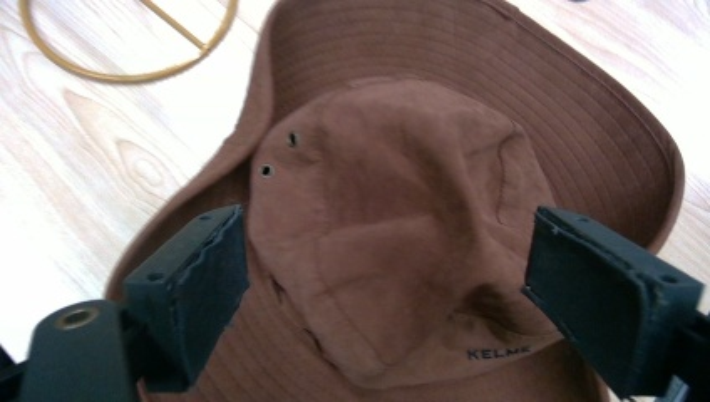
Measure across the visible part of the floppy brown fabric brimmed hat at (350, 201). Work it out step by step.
Actual size ≈ 27.3 cm
Edges: (169, 201), (679, 201)
Size in pixels = 679 - 169 = 510 px
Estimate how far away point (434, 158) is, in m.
0.153
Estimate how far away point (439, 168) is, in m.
0.152
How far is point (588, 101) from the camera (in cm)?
25.1
